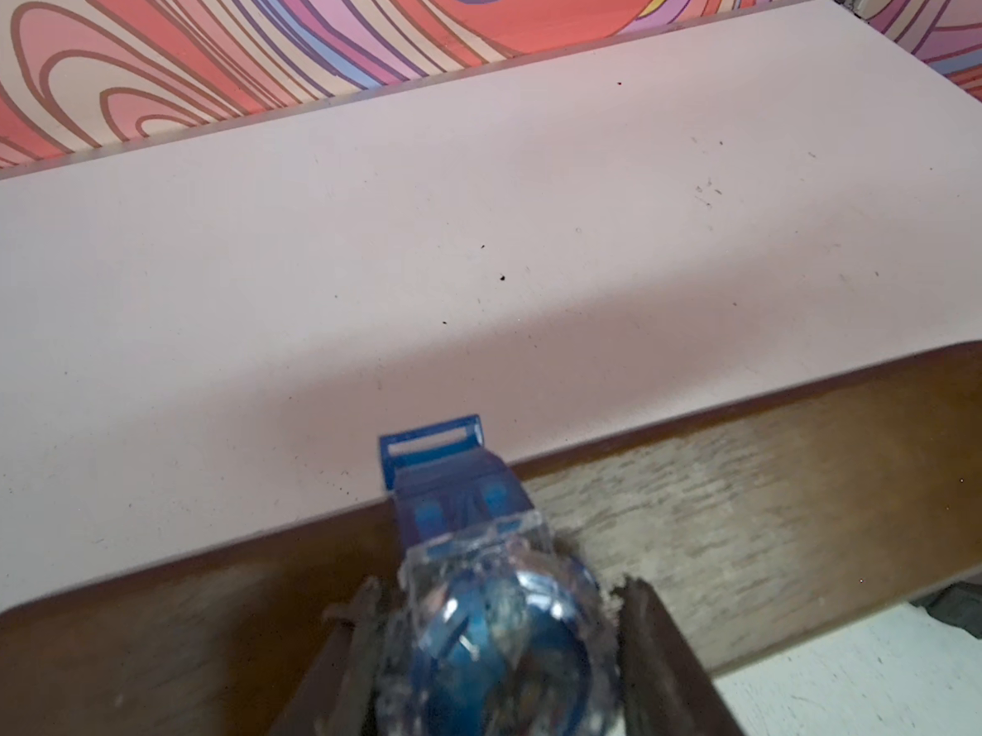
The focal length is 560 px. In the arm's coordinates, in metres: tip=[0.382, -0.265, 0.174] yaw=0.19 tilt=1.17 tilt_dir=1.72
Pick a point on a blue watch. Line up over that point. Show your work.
Blue watch: at (498, 676)
Spot straight below the gripper: (497, 611)
Error right in the image ≈ -0.001 m
Error up in the image ≈ -0.011 m
Image right, in the arm's axes = (cos(yaw), sin(yaw)) = (cos(0.19), sin(0.19)) = (0.982, 0.189)
Image up, in the arm's axes = (-sin(yaw), cos(yaw)) = (-0.189, 0.982)
Move = error right · image right + error up · image up = -0.001 · (0.982, 0.189) + (-0.011) · (-0.189, 0.982) = (0.001, -0.011) m
Goal = tip + move = (0.382, -0.265) + (0.001, -0.011) = (0.383, -0.276) m
Distance to move = √(0.001² + (-0.011)²) = 0.011 m
Lined up already (within 0.02 m)? 0.011 < 0.02, so yes
